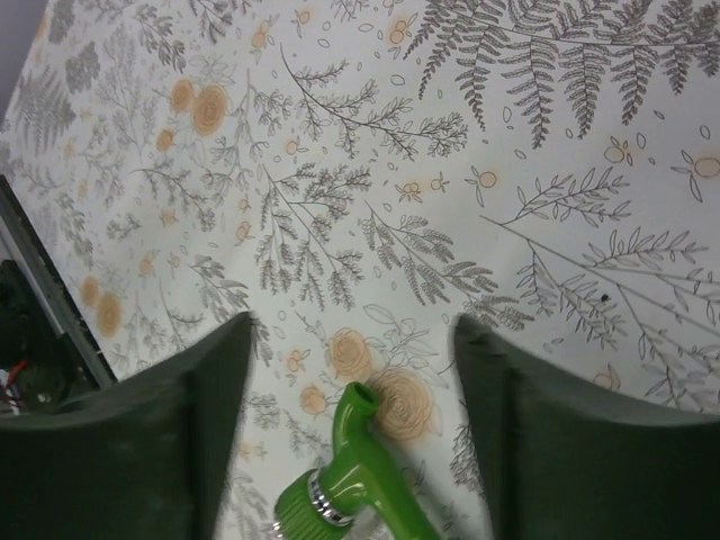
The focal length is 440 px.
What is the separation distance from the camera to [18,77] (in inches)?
22.68

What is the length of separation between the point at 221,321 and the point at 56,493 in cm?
26.5

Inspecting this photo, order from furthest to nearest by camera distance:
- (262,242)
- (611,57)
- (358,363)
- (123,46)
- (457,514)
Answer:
(123,46)
(262,242)
(358,363)
(457,514)
(611,57)

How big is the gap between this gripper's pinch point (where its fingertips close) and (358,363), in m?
0.108

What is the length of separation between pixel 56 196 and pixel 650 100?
520mm

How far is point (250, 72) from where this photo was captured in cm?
31.9

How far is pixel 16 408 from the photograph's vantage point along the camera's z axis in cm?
46.7

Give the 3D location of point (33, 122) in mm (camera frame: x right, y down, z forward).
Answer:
(-374, -172, 502)

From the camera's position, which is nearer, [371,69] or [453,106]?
[453,106]

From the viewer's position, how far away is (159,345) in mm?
349

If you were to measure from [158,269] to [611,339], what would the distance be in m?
0.322

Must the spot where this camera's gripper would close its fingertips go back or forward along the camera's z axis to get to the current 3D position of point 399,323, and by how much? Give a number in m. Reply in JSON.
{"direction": "forward", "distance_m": 0.091}

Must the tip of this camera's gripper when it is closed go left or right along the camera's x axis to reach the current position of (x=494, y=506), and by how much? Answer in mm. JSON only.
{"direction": "right", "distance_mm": 36}

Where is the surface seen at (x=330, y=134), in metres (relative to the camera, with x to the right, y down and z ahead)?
(-0.017, -0.086, 0.276)

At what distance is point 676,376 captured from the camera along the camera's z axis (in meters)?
0.175

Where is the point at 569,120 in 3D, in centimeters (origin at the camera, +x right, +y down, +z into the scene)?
(9.8, -7.0, 20.3)

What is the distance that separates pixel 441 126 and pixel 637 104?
9.0 cm

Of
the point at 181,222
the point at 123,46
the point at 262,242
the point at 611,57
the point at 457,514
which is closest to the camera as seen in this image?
the point at 611,57

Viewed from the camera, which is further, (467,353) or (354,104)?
(354,104)

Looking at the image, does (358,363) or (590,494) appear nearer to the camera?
(590,494)

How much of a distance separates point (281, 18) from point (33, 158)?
0.371 m

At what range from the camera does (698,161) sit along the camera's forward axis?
0.578 ft

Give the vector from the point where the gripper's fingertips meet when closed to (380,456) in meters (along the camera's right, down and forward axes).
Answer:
(0.014, 0.075, 0.071)

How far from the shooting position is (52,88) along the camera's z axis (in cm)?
48.5

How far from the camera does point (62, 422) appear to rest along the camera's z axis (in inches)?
2.50

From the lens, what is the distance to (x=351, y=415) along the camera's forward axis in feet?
0.741

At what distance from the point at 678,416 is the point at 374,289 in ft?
0.624
